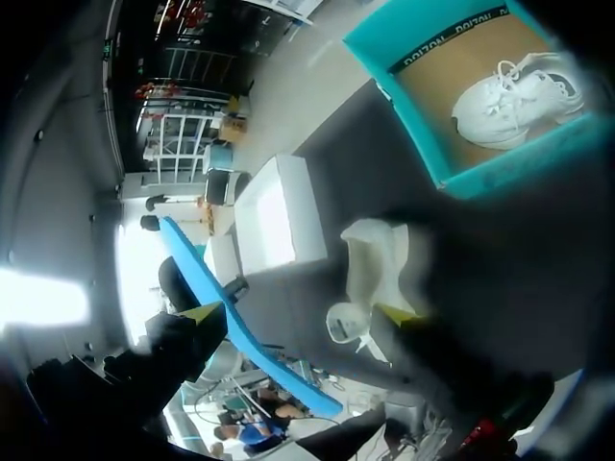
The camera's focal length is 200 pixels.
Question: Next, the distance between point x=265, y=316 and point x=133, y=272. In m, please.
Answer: 4.211 m.

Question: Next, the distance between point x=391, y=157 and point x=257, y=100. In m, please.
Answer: 3.023 m.

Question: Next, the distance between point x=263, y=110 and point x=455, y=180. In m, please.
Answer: 2.847 m.

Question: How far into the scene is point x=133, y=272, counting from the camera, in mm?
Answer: 3206 mm.

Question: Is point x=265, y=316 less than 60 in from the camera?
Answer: Yes.

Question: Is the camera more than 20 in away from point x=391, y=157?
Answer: No.

